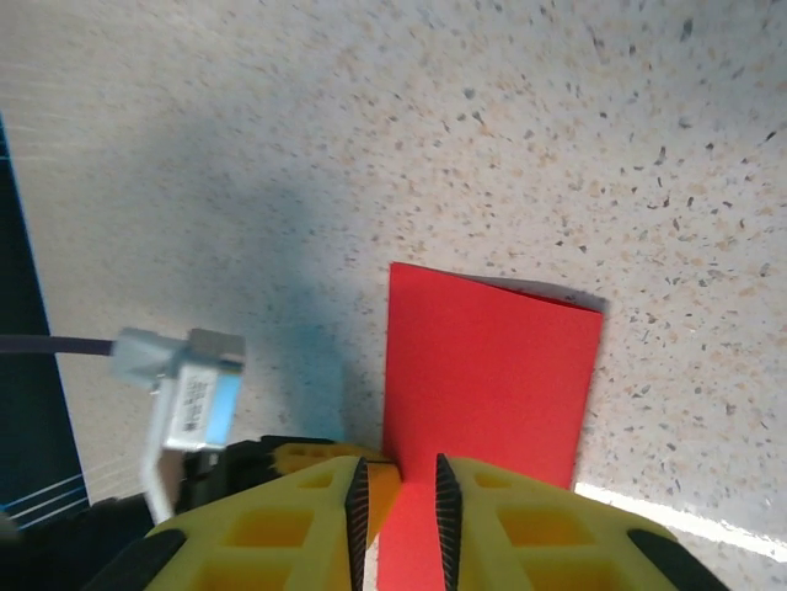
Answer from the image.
Moving forward 2in along where it's aimed, does the hand stay short of the paper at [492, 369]? Yes.
Which side would I find the paper on relative to my fingers, left or right? right
